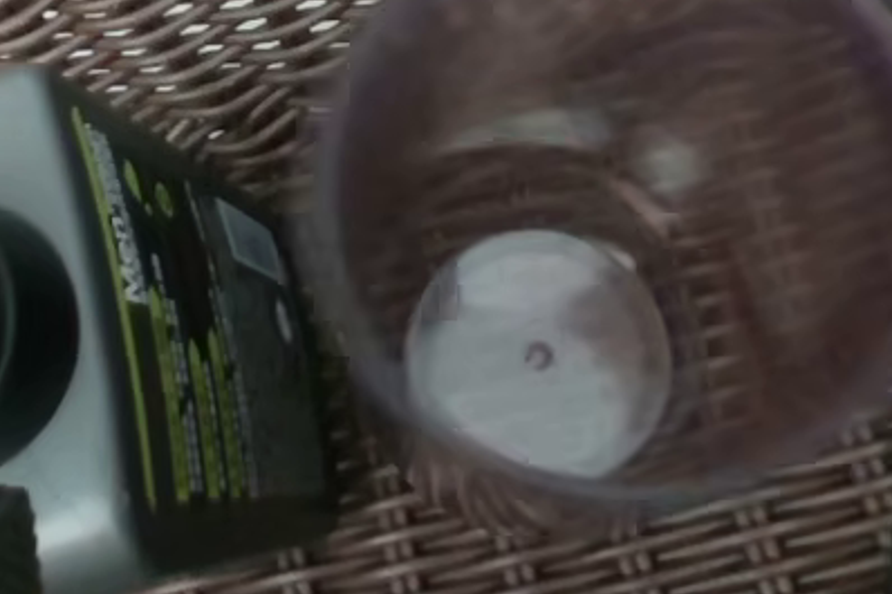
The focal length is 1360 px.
With 0.1 meters more along my pointing direction, would I still be short of the translucent purplish cup seen at (635, 202)? Answer yes or no. Answer: yes
For alignment with the translucent purplish cup seen at (635, 202), would you move the gripper left or right? Answer: right
